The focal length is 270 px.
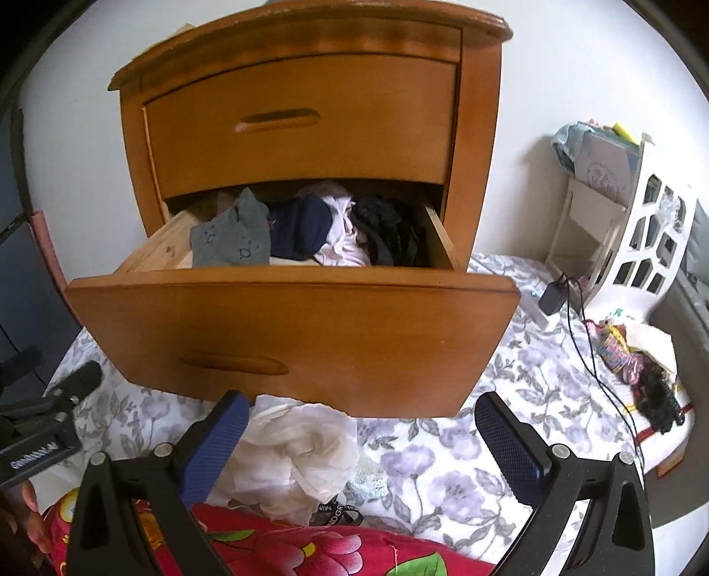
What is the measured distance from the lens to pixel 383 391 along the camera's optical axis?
0.199 meters

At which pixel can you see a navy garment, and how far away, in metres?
[301, 228], 0.316 metres

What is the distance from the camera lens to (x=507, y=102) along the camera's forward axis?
0.436m

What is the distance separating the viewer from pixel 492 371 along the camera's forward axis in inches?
16.05

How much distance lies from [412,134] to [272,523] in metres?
0.384

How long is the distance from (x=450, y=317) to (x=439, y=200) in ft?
0.699

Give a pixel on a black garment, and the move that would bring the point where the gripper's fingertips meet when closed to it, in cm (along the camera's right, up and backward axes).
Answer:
(390, 233), offset (3.2, 12.0, -14.7)

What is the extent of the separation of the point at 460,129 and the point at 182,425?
0.533 m

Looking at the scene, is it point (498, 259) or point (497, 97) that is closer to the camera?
point (497, 97)

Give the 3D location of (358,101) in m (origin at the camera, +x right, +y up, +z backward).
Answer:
(0.000, 0.218, -0.219)

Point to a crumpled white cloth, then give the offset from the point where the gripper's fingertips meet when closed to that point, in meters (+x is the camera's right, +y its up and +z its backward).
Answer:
(297, 451), offset (-0.050, -0.074, -0.063)

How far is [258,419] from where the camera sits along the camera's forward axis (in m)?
0.199

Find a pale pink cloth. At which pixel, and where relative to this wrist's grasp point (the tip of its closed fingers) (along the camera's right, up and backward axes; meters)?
(341, 247), offset (-0.021, 0.110, -0.174)

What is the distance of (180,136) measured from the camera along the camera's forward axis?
229 millimetres

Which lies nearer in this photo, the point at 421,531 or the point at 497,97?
the point at 497,97

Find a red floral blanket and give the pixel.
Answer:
(288, 545)

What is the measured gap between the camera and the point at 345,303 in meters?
0.144

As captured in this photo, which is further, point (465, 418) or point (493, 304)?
point (465, 418)

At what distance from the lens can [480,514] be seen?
0.801 feet

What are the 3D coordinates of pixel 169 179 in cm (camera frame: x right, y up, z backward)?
(-25.5, 17.8, -26.7)

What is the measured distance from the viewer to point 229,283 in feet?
0.455

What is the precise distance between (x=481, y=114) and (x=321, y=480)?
14.93 inches
